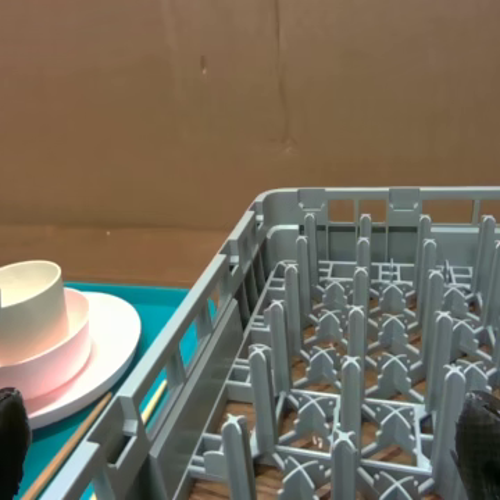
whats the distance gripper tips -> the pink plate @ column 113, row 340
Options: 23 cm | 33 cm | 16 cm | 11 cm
33 cm
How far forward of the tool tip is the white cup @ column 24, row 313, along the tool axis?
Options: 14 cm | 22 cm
22 cm
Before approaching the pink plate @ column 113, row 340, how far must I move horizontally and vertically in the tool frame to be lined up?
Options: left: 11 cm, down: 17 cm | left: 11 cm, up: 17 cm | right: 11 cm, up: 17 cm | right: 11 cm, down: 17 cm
left: 11 cm, down: 17 cm
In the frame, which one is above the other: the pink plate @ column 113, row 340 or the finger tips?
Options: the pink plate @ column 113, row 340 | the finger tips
the pink plate @ column 113, row 340
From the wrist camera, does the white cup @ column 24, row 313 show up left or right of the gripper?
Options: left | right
left
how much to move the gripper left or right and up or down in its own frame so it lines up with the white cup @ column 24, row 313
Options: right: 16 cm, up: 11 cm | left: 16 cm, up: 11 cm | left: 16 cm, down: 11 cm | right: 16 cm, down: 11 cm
left: 16 cm, down: 11 cm
